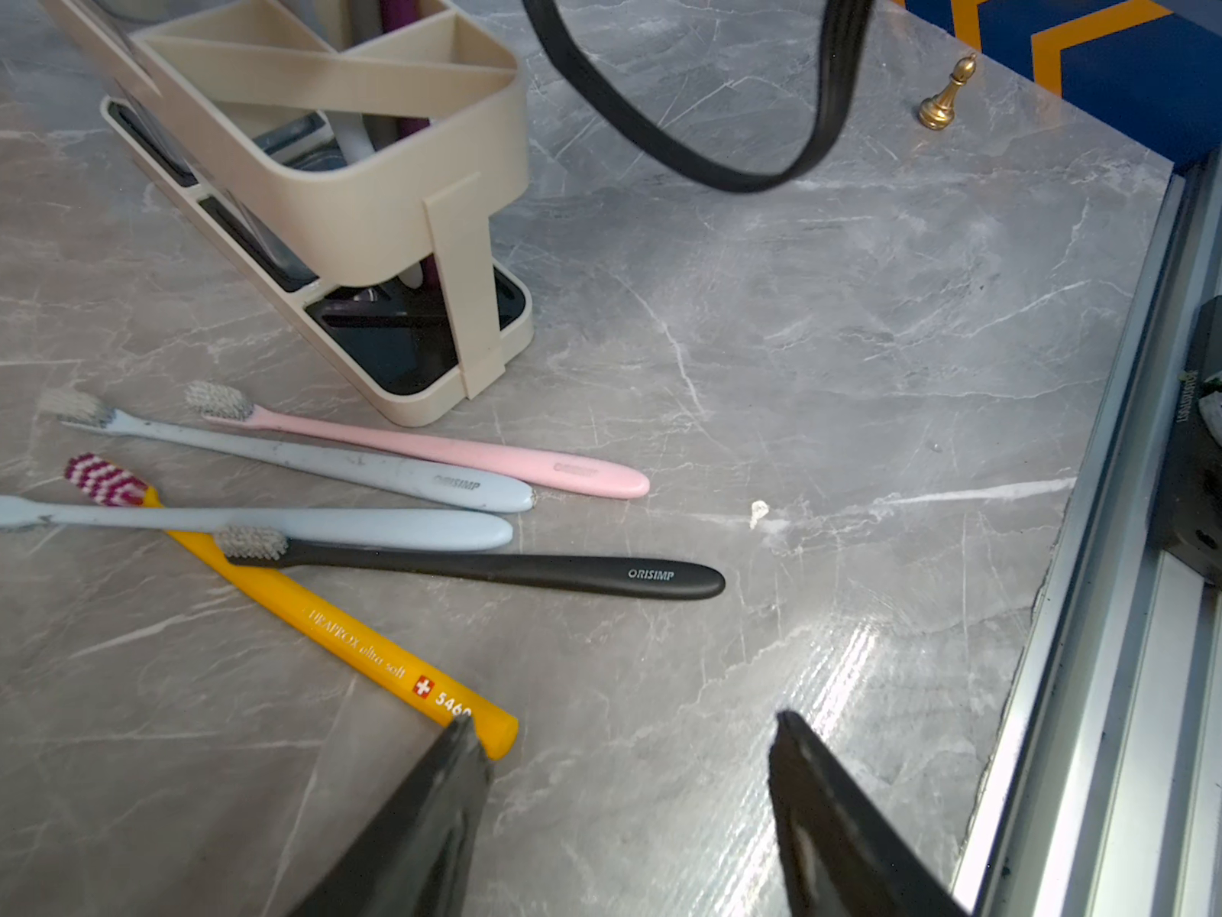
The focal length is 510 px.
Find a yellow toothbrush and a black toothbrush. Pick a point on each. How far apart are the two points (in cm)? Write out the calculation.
Yellow toothbrush: at (418, 682), depth ≈ 17.4 cm
Black toothbrush: at (638, 578), depth ≈ 20.0 cm
Offset in the image plane ≈ 7.9 cm
Depth offset = 20.0 - 17.4 = 2.6 cm
Total distance = √(offset in the image plane² + depth offset²) = √(7.9² + 2.6²) = 8.3 cm
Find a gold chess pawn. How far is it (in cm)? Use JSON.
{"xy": [938, 109], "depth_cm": 37.1}
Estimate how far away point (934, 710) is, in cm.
20.6
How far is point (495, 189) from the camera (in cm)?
16.2
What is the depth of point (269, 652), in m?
0.180
